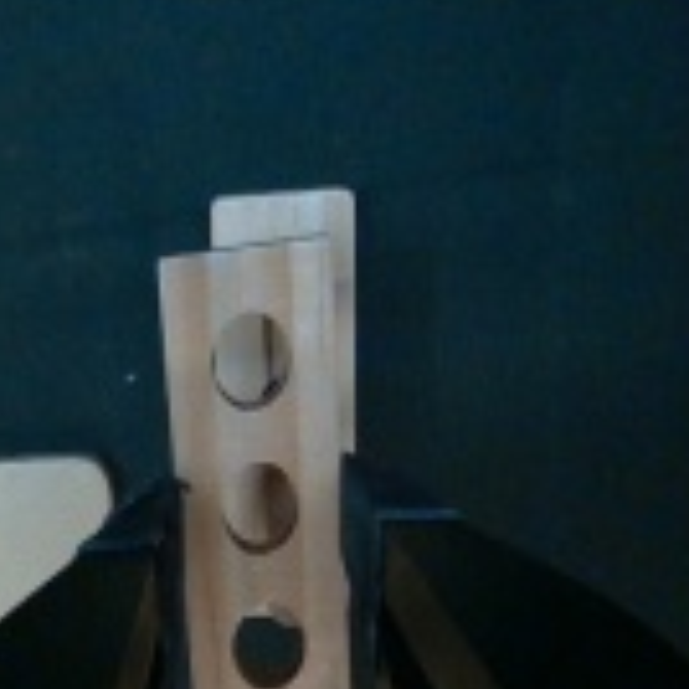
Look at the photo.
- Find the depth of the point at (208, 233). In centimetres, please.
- 18 cm
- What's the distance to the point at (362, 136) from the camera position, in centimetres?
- 18 cm
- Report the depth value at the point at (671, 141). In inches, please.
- 7 in
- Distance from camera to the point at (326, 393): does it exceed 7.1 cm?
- Yes
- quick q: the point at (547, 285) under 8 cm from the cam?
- No
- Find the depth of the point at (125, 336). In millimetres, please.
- 178 mm
